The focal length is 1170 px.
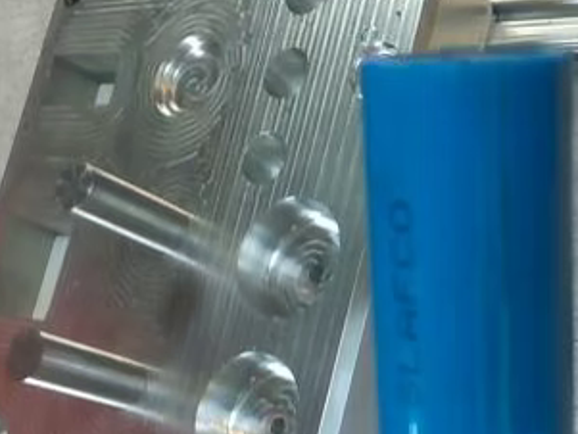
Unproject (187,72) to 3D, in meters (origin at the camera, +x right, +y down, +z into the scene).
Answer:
(-0.035, -0.050, 0.419)

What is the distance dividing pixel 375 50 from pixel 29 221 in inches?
6.01

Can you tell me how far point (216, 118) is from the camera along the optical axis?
40.2 cm

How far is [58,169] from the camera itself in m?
0.442

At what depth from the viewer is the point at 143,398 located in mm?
378

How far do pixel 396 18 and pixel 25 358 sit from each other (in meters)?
0.151

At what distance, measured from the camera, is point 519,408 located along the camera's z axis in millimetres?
75

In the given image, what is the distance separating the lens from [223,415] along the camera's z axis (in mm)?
357

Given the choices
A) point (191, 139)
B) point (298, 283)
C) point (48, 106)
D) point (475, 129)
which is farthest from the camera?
point (48, 106)

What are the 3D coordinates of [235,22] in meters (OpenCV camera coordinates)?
(-0.018, -0.066, 0.413)

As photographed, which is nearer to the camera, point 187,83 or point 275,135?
point 275,135

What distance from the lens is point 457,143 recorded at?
7.4cm

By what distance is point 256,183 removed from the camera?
0.380 meters

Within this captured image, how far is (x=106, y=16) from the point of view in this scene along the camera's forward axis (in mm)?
456

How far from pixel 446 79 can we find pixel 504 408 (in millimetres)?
22

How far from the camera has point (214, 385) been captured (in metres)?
0.362

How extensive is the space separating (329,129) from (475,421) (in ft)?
0.970

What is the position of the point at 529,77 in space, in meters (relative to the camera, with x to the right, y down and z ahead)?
(0.015, -0.009, 0.074)

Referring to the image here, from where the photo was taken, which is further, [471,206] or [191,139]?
[191,139]

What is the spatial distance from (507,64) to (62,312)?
1.171 ft

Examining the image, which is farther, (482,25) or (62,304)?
(62,304)

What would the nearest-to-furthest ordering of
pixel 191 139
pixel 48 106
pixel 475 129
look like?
pixel 475 129
pixel 191 139
pixel 48 106

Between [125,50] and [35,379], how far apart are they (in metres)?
0.141
